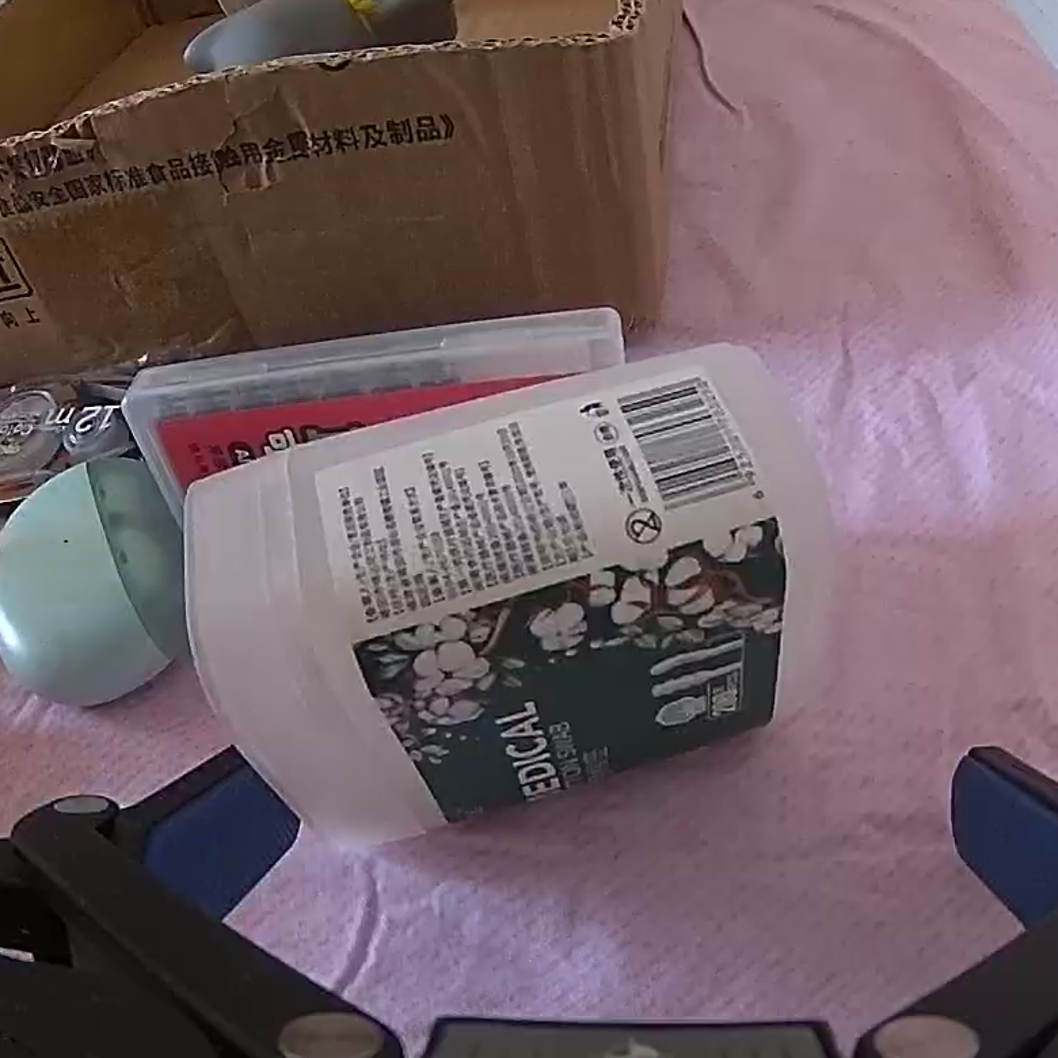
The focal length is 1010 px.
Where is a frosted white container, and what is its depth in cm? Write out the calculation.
Pixel: (608, 585)
Opposite edges: (204, 682), (828, 506)
Span in pixels = sqrt((828 - 204)**2 + (682 - 506)**2) = 648 px
True span ~ 8.3 cm
Distance = focal length * true span / span in pixels = 1010 * 8.3 / 648 = 12.9 cm
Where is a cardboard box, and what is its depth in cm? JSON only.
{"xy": [50, 198], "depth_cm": 19.5}
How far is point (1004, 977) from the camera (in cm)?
6.3
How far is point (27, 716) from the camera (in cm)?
18.1
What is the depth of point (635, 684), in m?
0.14
